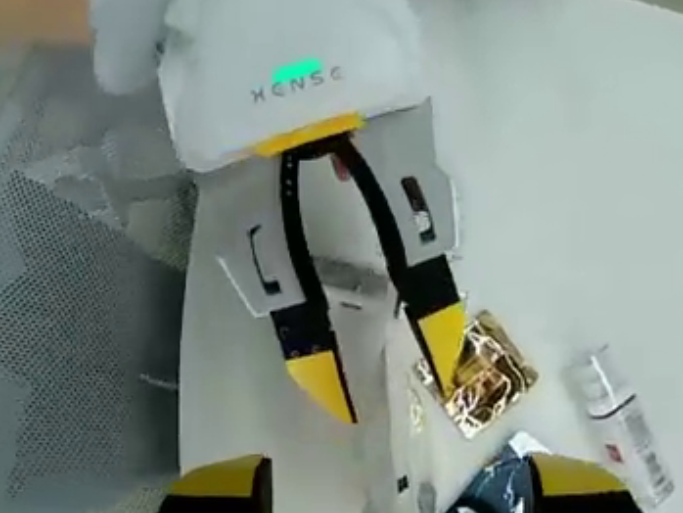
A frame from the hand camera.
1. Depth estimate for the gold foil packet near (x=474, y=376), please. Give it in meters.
0.251 m
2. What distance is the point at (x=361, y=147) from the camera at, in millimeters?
147 mm
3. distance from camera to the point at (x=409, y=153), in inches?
5.9 in
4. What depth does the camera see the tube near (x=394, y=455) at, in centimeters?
7.6 cm
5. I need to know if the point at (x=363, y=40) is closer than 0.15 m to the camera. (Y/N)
Y
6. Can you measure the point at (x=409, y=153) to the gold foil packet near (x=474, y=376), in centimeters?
16.7 cm
